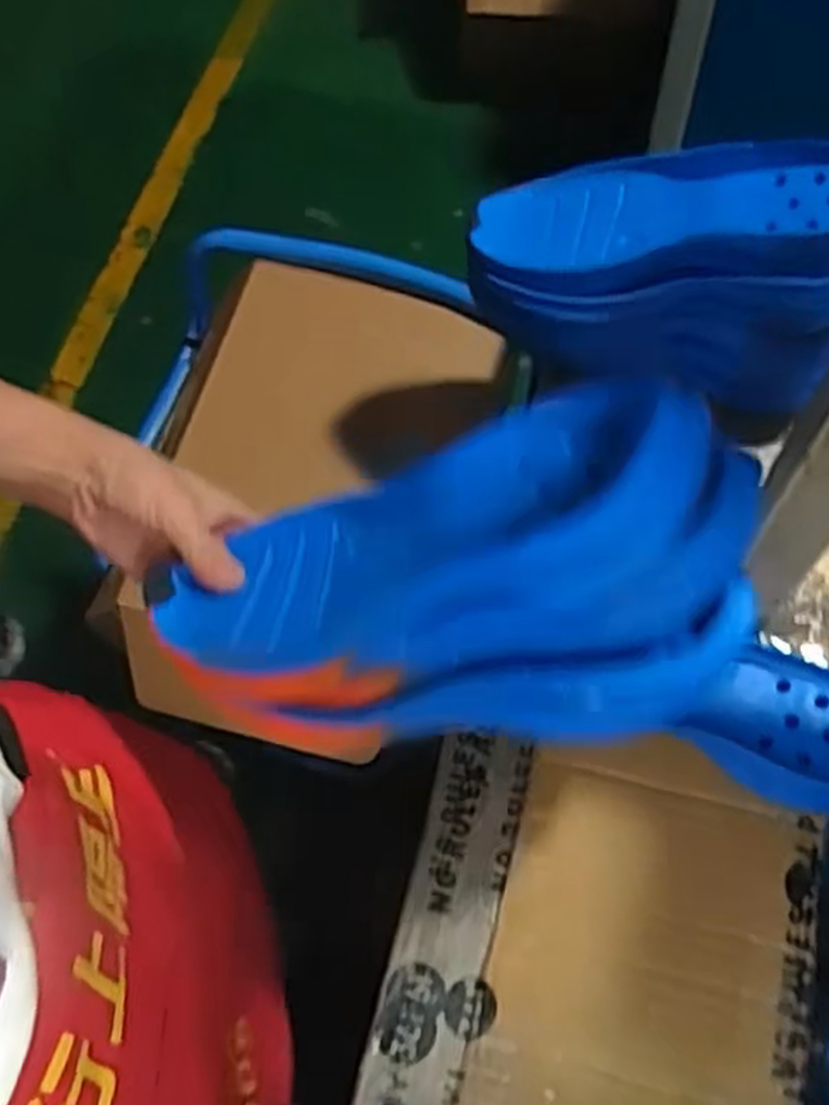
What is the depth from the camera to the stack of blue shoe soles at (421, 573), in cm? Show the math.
Opposite edges: (153, 605), (755, 605)
Real size across the line of sight ≈ 28.1 cm
Size in pixels = 755 - 153 = 602 px
Focal length ≈ 970 px
Distance from the camera = focal length · real size / size in pixels = 970 · 28.1 / 602 = 45.3 cm
